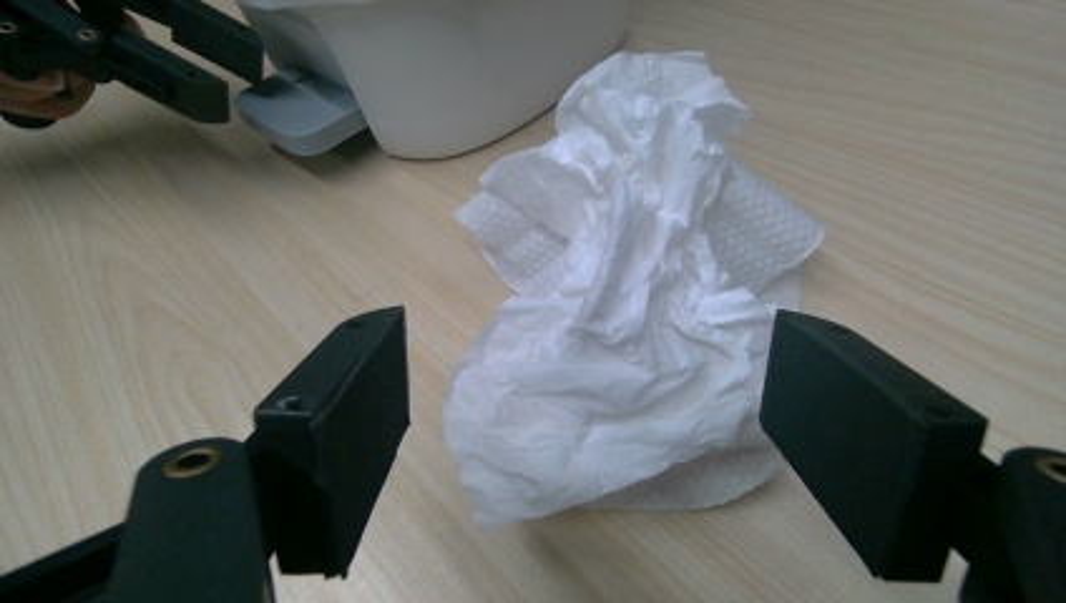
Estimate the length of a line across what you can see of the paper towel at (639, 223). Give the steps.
Actual size ≈ 13.3 cm
Edge pixels: (624, 508), (649, 54)
Size in pixels = √((649 − 624)² + (508 − 54)²) = 455 px
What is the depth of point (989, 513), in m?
0.062
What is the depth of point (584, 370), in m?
0.141
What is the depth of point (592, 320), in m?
0.143
